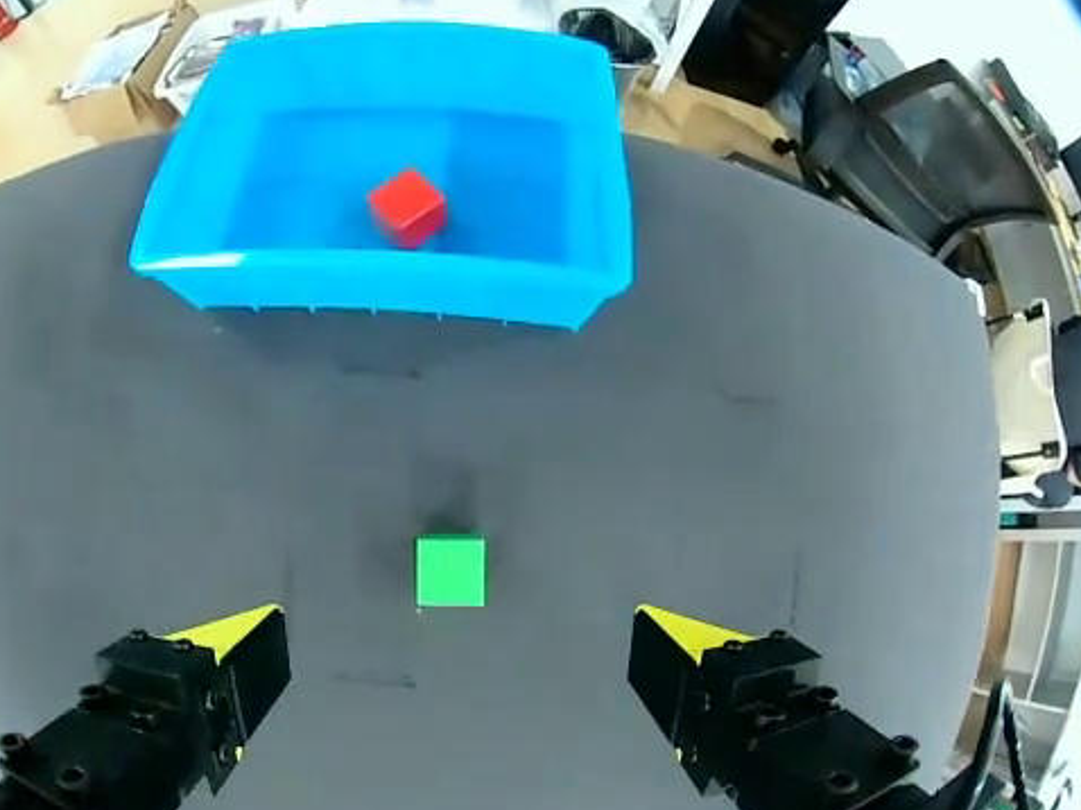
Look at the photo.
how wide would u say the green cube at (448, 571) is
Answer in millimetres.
30
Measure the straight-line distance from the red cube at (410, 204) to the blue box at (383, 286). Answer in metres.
0.050
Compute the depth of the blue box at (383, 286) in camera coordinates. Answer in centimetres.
20.1
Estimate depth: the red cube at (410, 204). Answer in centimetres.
21.2
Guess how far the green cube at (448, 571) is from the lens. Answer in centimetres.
20.0
